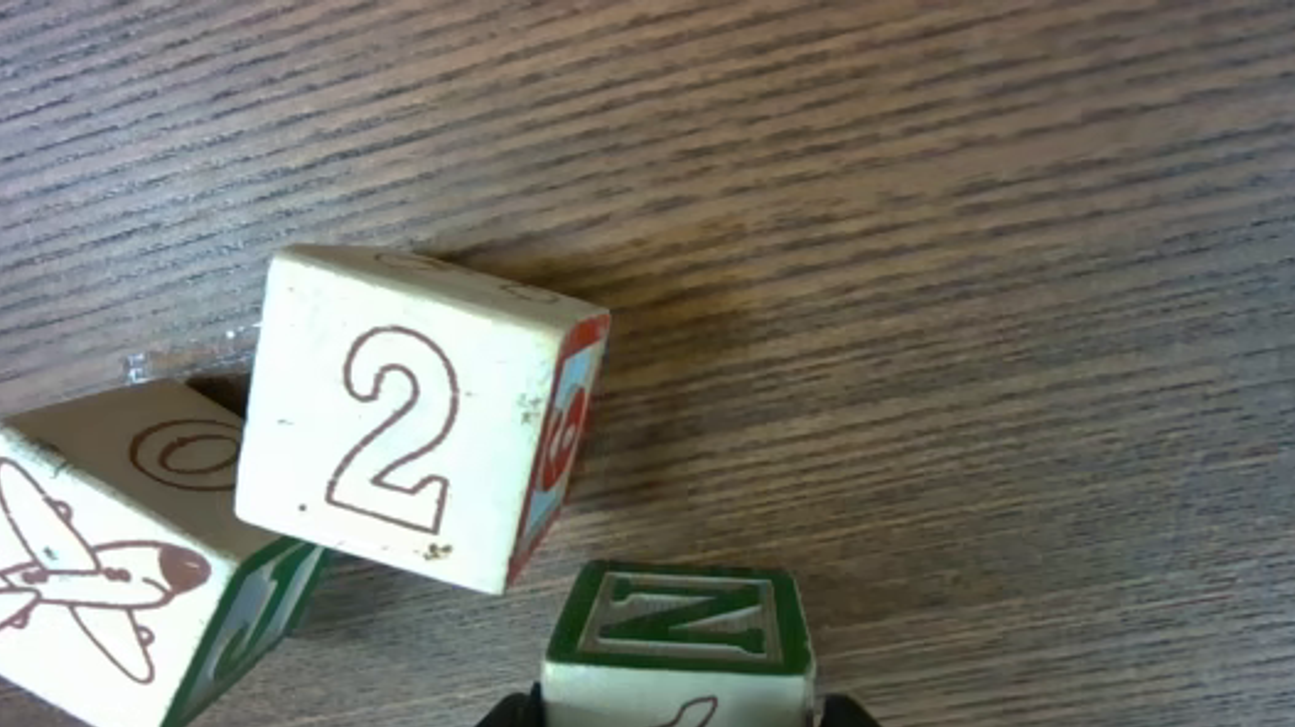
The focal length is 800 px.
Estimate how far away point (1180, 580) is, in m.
0.11
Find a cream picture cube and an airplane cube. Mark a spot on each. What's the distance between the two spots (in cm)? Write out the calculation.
Cream picture cube: at (428, 359), depth ≈ 7.8 cm
Airplane cube: at (111, 590), depth ≈ 8.6 cm
Difference in the image plane ≈ 4.5 cm
Depth difference = 8.6 − 7.8 = 0.8 cm
Total distance = √(difference in the image plane² + depth difference²) = √(4.5² + 0.8²) = 4.6 cm
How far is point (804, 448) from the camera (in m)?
0.11
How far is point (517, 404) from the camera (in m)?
0.08
